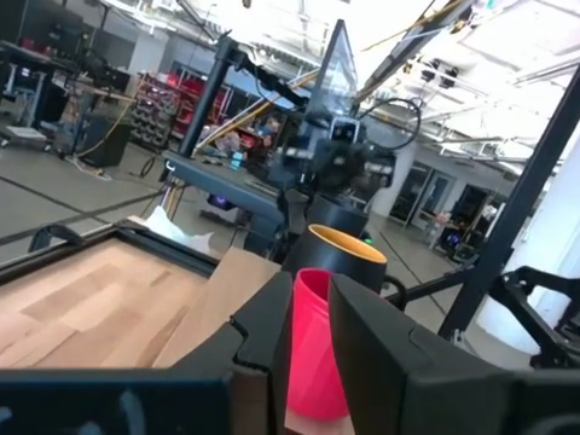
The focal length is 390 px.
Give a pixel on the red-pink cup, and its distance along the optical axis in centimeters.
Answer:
(312, 351), 27.0 centimeters

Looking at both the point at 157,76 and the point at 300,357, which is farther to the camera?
the point at 157,76

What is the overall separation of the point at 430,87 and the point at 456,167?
1162 millimetres

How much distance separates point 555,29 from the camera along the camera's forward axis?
157.23 inches

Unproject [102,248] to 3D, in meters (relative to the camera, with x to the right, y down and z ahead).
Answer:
(-0.377, 0.062, 0.768)

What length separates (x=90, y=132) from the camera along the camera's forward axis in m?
4.712

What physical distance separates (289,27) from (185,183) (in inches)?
184.76

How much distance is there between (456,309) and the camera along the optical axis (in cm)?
80.6

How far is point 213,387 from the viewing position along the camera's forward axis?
1.35 inches

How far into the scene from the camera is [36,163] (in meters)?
3.951

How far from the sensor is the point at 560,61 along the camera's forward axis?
4461 millimetres

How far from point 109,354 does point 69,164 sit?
14.912ft

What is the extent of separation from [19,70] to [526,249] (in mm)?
5818

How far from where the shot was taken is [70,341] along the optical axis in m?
0.481

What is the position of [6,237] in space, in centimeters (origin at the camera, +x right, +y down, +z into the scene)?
(-183.6, 12.9, 244.3)

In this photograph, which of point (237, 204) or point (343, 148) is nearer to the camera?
point (343, 148)

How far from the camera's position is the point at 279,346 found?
0.069m

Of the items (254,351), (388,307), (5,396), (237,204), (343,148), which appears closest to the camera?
(5,396)
